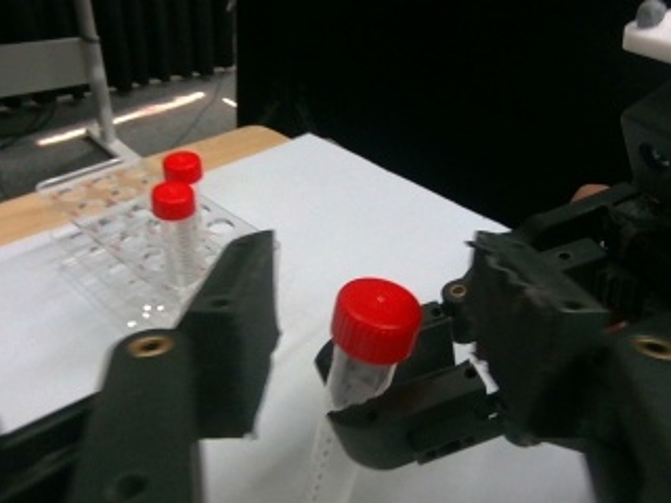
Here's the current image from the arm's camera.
farther from camera: point x=99, y=231 or point x=529, y=126?
A) point x=99, y=231
B) point x=529, y=126

B)

Camera-to-point x=428, y=244 range?
A) 89.9 centimetres
B) 43.4 centimetres

B)

What's the camera's distance to the cap at x=374, y=319?
A) 10.3 centimetres
B) 6.6 centimetres

A)

What is the distance between the camera and point x=491, y=128?
A) 95.6 centimetres
B) 201.4 centimetres

A)

What distance separates point x=357, y=128 from the camera?
A) 64.6 centimetres
B) 31.8 centimetres
C) 131.0 centimetres

C)

How far away from the viewer does point x=103, y=103 sit?
A) 231.7 centimetres
B) 159.5 centimetres
C) 109.7 centimetres

B)

What depth does the camera see point x=426, y=334 at?
A) 95.3 centimetres
B) 13.4 centimetres
C) 49.6 centimetres
D) 25.8 centimetres

B)

Tell me how far it is between point x=426, y=334 and point x=357, y=128.
A) 252.8 centimetres
B) 123.5 centimetres
C) 60.3 centimetres

B)

